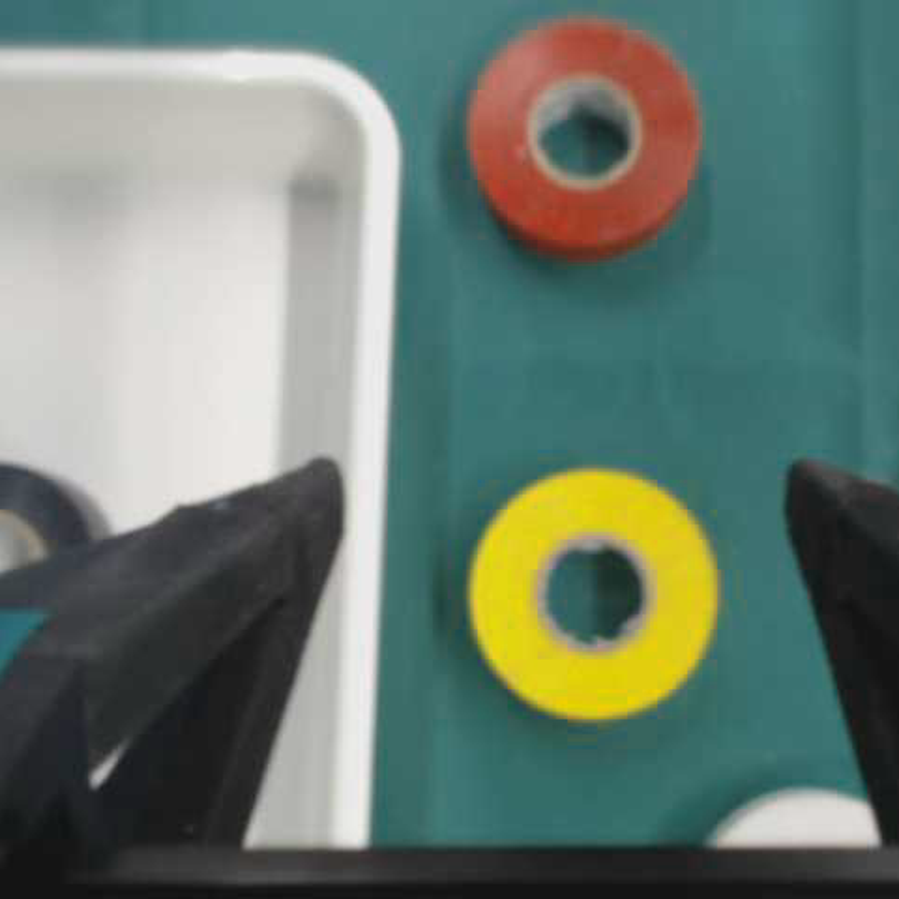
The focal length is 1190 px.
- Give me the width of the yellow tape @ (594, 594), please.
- Something like 76 millimetres.
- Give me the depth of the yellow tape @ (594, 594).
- The camera is 383 millimetres from the yellow tape @ (594, 594).
